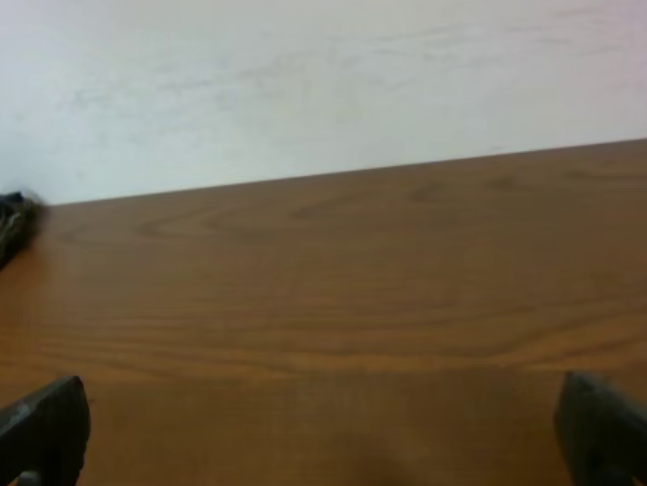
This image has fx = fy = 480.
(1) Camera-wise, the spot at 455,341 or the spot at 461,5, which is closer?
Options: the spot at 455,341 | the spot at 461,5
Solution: the spot at 455,341
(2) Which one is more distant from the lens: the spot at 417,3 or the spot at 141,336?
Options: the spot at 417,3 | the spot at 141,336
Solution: the spot at 417,3
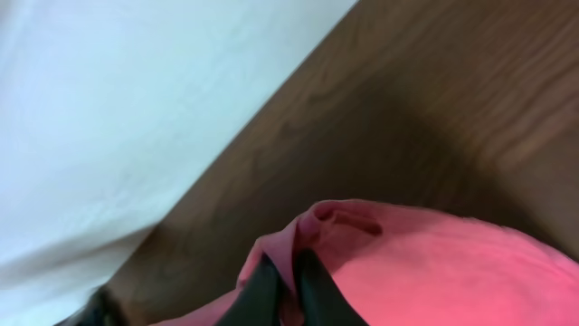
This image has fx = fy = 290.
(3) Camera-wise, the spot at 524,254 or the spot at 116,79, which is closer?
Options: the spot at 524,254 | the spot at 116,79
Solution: the spot at 524,254
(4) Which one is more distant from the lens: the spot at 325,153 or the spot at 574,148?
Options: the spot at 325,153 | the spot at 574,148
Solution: the spot at 325,153
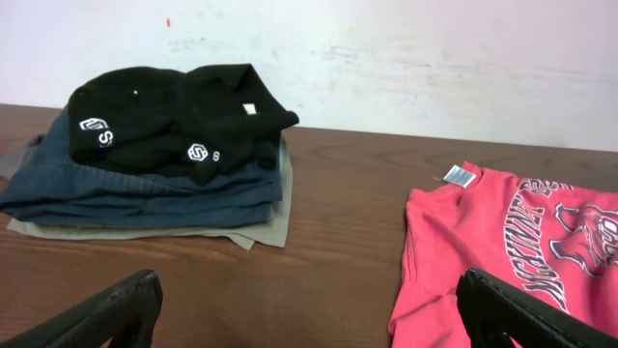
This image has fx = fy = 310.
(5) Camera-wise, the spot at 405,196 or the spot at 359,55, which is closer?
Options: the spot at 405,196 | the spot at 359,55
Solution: the spot at 405,196
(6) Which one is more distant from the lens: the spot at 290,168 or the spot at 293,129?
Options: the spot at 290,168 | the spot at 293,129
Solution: the spot at 293,129
